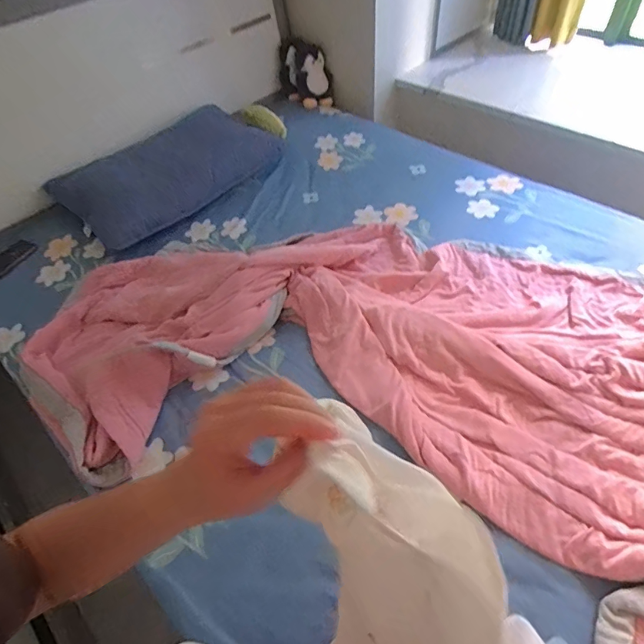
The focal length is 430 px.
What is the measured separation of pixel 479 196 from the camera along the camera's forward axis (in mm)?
1313

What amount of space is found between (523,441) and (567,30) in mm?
1684

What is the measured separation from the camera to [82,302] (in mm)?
1156

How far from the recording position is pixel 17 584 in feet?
0.948

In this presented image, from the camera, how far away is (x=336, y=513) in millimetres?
260

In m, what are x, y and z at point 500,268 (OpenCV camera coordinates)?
(0.465, -0.140, 1.112)

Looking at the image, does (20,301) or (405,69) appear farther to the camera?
(405,69)

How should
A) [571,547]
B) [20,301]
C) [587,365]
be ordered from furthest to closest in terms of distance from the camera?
[20,301]
[587,365]
[571,547]

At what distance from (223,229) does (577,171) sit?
131.4 centimetres

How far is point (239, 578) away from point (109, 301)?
2.542 ft

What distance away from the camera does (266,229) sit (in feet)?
4.412

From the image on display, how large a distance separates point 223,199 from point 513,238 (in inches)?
35.40

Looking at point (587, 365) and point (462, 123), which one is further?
point (462, 123)

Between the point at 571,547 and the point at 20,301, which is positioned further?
the point at 20,301

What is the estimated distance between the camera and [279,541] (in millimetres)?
749

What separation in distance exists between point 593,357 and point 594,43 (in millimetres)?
1490

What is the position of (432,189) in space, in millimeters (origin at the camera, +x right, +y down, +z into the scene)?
(358, -427, 1379)

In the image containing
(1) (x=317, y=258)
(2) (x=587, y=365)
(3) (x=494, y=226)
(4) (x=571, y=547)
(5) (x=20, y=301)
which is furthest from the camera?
(5) (x=20, y=301)

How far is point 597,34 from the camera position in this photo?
1673mm

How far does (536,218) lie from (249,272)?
32.79 inches

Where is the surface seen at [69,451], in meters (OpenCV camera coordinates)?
(-0.525, 0.268, 0.886)

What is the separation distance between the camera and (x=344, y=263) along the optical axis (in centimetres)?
115.3

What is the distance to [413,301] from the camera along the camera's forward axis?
3.551 ft
